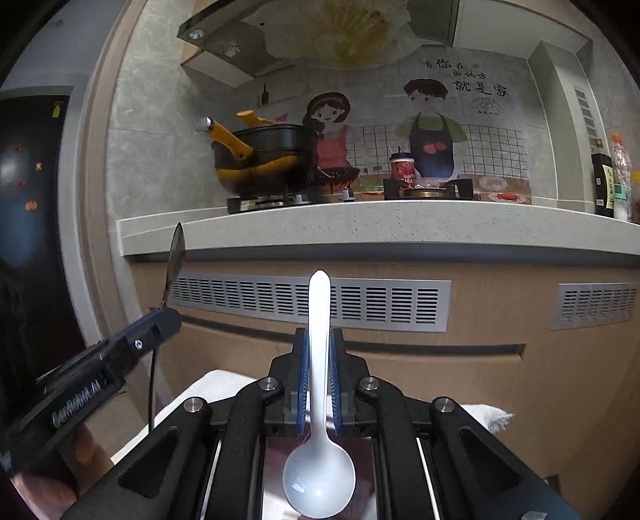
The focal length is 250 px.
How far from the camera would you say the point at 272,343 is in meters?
0.443

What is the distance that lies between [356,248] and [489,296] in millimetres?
207

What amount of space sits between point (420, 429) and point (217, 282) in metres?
0.450

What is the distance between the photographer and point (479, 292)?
29.2 cm

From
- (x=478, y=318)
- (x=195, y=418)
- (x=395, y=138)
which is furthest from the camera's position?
(x=395, y=138)

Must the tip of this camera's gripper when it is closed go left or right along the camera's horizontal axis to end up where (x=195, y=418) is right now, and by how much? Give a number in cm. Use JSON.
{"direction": "left", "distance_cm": 4.1}

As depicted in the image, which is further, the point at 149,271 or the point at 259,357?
the point at 149,271

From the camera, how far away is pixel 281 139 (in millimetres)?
529

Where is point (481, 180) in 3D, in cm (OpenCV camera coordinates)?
(57.4, -32.3, 68.7)

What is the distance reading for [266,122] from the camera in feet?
1.965

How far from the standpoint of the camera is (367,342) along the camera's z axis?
38.1 cm

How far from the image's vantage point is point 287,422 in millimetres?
69

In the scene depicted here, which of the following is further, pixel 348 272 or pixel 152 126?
pixel 152 126

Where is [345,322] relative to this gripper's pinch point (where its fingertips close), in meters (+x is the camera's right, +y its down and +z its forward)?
(0.039, 0.042, 0.245)

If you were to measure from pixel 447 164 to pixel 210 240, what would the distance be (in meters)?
0.783

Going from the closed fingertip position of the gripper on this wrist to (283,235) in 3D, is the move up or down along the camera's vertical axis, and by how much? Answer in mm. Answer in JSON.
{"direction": "up", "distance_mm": 88}

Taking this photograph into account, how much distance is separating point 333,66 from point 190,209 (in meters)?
0.807

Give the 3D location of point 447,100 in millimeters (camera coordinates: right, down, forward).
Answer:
(468, -623, 644)

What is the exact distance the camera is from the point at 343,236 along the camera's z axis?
31.8 cm

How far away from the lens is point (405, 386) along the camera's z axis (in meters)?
0.364

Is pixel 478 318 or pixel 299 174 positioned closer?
pixel 478 318

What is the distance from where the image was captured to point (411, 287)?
1.069ft

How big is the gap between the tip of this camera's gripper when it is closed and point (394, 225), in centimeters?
20.8

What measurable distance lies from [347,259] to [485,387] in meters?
0.325

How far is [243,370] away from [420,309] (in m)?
0.382

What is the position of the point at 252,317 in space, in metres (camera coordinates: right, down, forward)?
(-0.122, 0.083, 0.437)

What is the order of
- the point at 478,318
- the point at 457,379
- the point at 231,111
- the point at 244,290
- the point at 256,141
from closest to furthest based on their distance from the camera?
1. the point at 478,318
2. the point at 457,379
3. the point at 244,290
4. the point at 256,141
5. the point at 231,111
